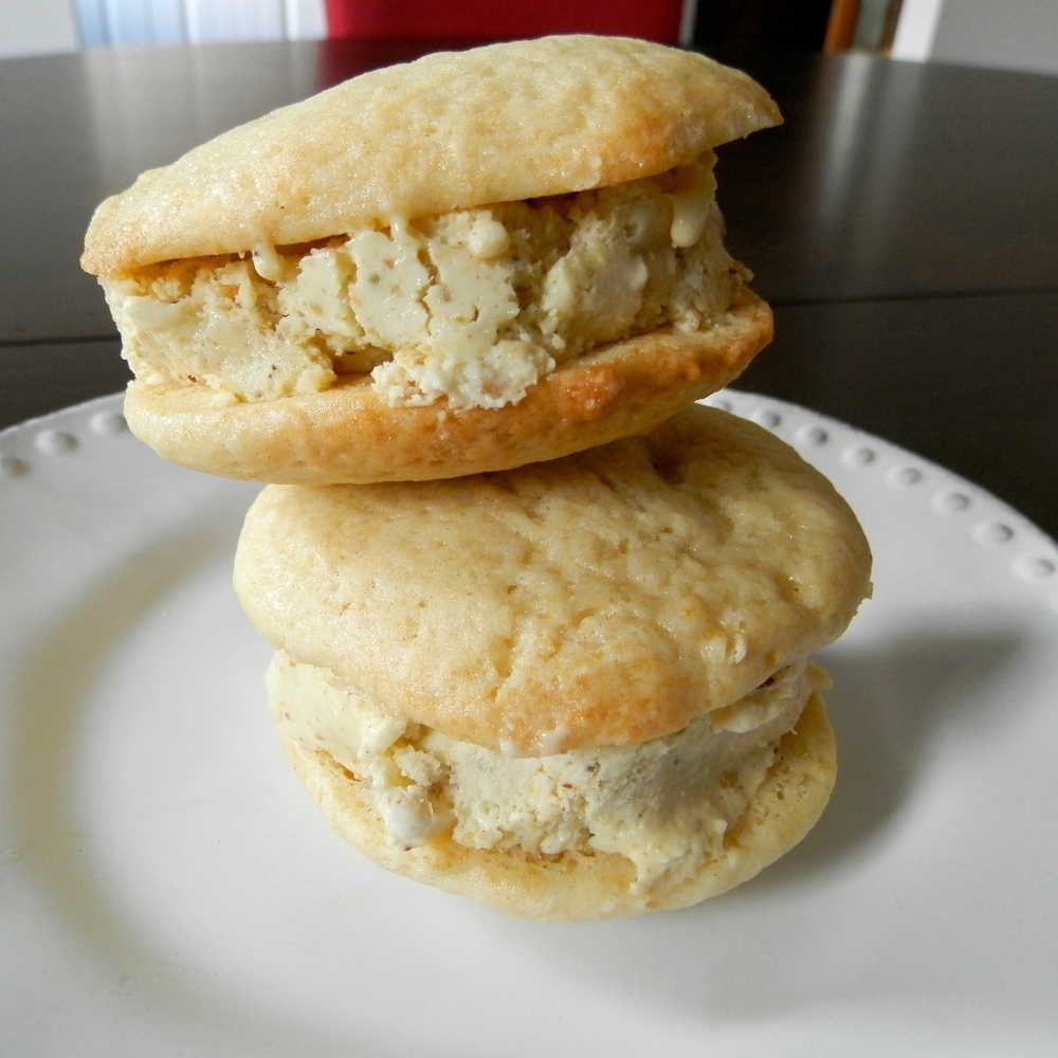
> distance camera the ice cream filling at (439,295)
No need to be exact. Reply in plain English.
The ice cream filling at (439,295) sits 165 mm from the camera.
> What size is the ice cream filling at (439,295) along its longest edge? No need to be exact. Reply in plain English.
Measured end to end, the ice cream filling at (439,295) is approximately 63 mm.
